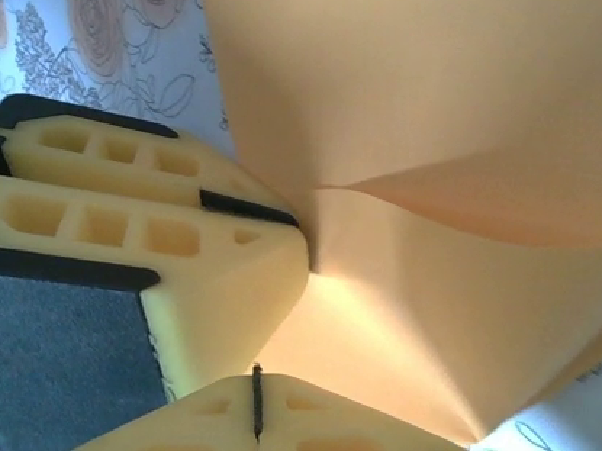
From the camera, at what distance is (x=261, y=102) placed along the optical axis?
118 millimetres

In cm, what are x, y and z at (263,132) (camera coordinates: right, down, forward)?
(-0.8, -2.0, 12.0)

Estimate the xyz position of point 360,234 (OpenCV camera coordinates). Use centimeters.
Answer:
(1.1, 0.1, 10.8)

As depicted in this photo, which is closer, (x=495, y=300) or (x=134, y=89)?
(x=495, y=300)

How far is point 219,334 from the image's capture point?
98 mm

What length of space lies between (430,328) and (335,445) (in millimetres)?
35

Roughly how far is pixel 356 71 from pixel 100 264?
2.09 inches

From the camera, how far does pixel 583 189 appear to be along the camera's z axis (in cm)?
7.6

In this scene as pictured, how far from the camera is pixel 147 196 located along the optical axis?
113 mm

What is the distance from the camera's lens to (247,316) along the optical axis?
0.338 ft

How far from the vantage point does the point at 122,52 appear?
0.16 m

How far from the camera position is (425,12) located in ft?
0.28

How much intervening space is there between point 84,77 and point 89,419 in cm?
12.4

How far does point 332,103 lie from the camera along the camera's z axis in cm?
10.3

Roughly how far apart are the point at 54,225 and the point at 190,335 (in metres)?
0.03

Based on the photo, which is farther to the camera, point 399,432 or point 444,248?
point 444,248

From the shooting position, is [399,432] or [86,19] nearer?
[399,432]

